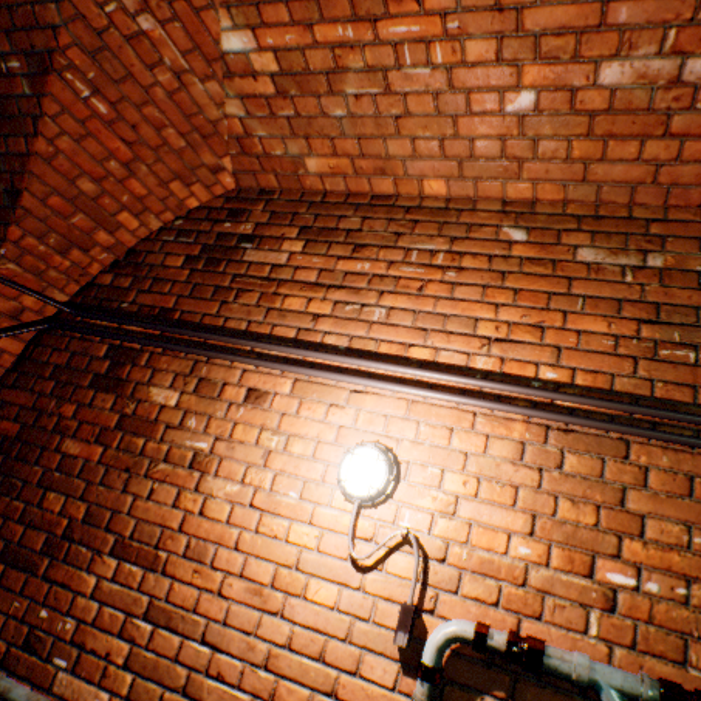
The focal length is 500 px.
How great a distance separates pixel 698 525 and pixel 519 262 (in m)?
1.35

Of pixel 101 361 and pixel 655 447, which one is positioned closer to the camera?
pixel 655 447

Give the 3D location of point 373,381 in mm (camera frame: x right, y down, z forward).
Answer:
(124, 141, 2356)

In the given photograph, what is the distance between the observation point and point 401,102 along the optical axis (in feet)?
7.68

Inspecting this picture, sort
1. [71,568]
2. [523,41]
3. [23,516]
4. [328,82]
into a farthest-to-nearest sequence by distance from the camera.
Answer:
[23,516] > [71,568] > [328,82] > [523,41]

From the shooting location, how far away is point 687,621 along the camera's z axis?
5.33 ft

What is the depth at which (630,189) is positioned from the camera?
7.28 feet

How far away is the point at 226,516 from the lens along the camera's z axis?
240 cm

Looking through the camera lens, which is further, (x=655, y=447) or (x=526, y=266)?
(x=526, y=266)

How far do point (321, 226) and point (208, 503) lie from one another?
5.23 ft

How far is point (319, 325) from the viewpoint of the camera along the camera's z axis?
2.64m

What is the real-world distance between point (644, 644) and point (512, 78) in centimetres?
226

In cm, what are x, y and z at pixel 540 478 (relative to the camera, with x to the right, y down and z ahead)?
(78, 52, 197)

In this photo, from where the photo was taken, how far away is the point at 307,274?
9.21ft

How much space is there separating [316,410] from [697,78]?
7.05 feet

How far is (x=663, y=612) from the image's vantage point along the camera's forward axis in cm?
166

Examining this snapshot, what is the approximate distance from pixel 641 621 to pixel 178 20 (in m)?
3.17

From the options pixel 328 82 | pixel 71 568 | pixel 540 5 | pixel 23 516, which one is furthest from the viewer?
pixel 23 516

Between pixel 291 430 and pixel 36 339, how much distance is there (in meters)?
1.92

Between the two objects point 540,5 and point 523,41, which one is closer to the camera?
point 540,5

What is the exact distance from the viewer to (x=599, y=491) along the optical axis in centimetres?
187

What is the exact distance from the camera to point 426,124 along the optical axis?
7.81ft

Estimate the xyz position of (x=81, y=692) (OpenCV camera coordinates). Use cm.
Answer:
(-111, 144, 232)
